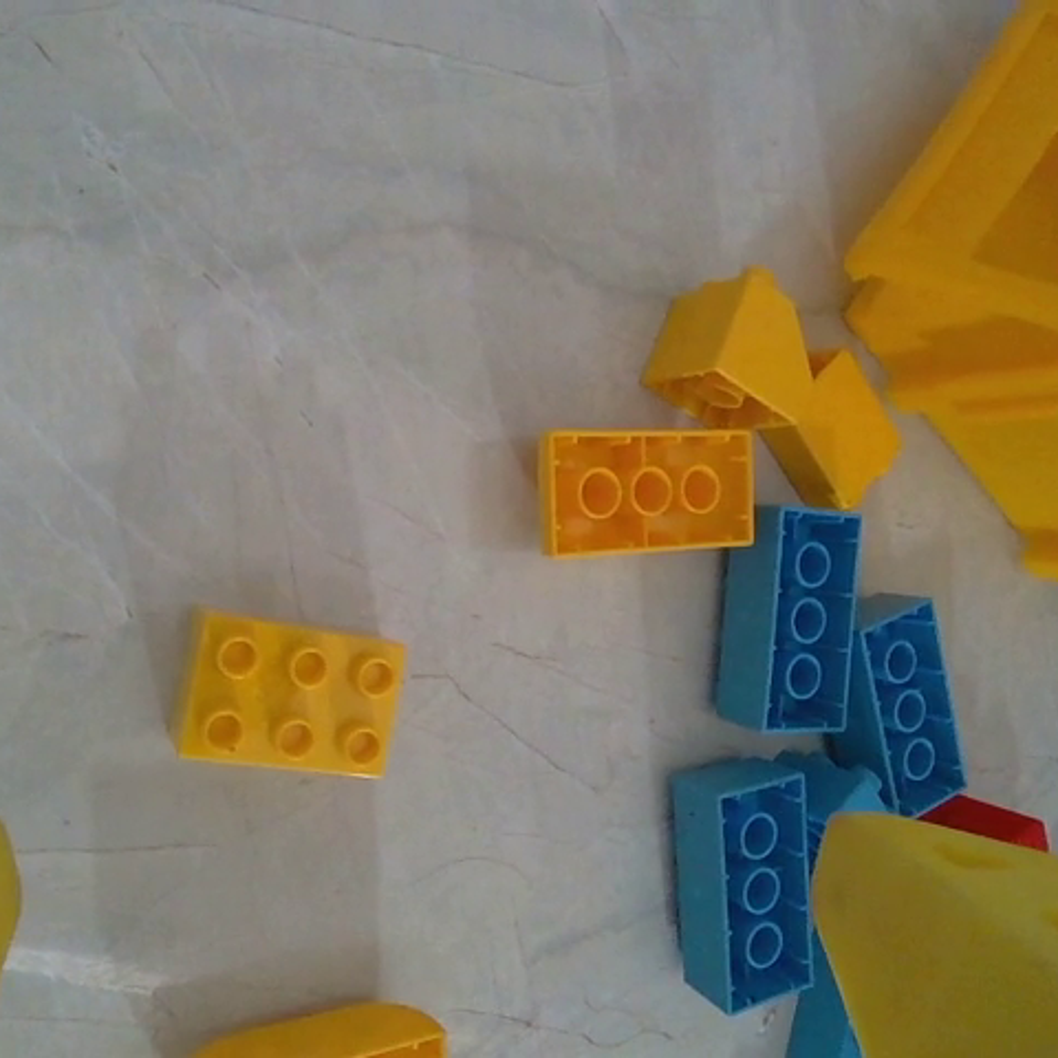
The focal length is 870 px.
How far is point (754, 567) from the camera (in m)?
0.245
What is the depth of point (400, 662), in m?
0.202
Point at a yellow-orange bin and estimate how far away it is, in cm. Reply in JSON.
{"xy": [1017, 287], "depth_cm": 22.5}
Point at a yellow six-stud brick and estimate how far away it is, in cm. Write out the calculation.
Location: (289, 693)
Edge pixels: (183, 681), (392, 716)
Size in pixels = sqrt((392 - 183)^2 + (716 - 681)^2) = 212 px
Physical size: about 4.8 cm
Depth = focal length * physical size / size in pixels = 870 * 4.8 / 212 = 19.7 cm
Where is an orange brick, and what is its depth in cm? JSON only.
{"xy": [644, 490], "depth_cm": 22.9}
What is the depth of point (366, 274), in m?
0.218
